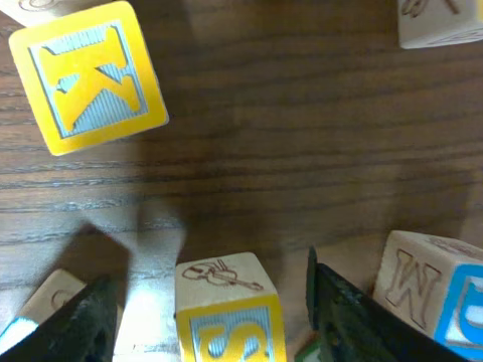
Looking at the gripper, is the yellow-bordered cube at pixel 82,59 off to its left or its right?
Left, that's it.
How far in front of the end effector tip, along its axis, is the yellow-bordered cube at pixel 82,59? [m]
0.011m from the fingertips.
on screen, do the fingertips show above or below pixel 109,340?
The fingertips appear above pixel 109,340 in the photo.
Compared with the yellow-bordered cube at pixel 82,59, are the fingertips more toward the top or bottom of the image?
The fingertips are nearer the bottom of the image than the yellow-bordered cube at pixel 82,59.
